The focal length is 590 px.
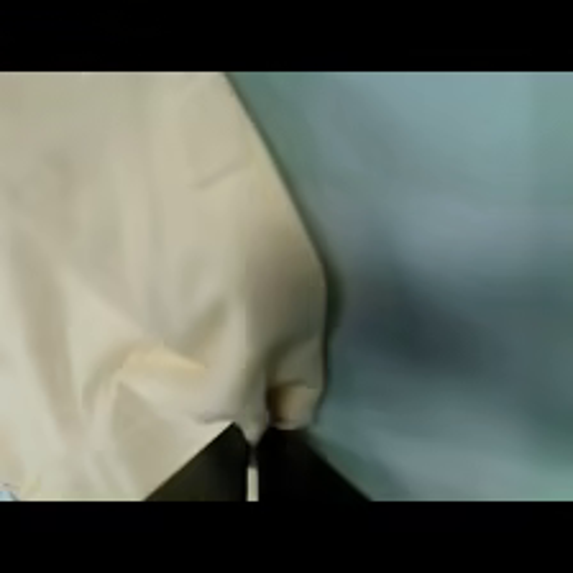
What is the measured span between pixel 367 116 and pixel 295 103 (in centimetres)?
1.6

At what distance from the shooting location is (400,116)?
111mm

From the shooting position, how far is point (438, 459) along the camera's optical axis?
146 mm

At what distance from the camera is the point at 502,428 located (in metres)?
0.13

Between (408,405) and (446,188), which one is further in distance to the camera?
(408,405)

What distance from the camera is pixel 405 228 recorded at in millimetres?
122

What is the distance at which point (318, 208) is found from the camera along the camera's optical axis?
0.13 metres

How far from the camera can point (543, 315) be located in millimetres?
113

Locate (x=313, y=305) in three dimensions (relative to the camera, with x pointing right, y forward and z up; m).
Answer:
(0.017, 0.150, 0.003)

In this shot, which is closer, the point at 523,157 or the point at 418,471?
the point at 523,157

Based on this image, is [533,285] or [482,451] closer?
[533,285]

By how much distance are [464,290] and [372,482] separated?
69 millimetres

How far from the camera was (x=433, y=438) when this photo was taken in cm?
14.4

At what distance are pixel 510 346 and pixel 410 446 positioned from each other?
0.04 metres

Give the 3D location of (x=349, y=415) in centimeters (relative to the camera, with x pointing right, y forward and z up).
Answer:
(2.7, 15.8, -2.6)

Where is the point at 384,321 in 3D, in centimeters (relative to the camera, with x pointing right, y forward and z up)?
(3.2, 13.7, 0.0)

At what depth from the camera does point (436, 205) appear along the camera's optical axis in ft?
0.38

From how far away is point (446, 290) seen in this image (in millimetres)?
123

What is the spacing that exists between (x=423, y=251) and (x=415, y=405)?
0.04 meters

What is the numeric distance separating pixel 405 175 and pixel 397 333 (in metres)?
0.04
